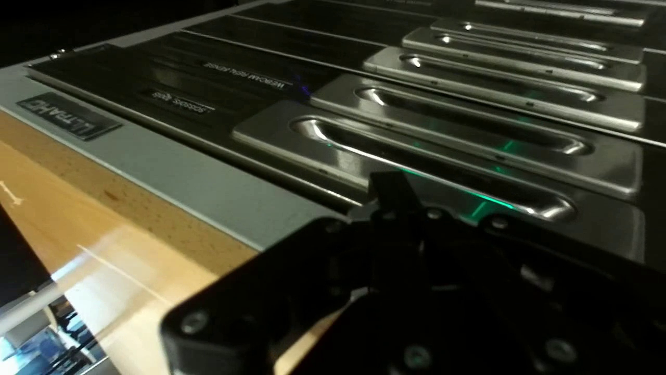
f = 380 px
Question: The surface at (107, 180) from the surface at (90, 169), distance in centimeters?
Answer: About 1.6 cm.

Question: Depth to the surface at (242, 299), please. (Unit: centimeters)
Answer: I'd say 8.8 cm.

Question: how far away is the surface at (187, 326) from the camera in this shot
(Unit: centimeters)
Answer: I'd estimate 8.0 cm.

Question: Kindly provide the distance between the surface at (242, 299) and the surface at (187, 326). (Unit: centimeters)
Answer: That's roughly 1.3 cm.

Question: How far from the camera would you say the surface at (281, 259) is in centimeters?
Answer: Roughly 10.3 cm.

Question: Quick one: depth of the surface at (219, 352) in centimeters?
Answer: 7.6 cm or so.

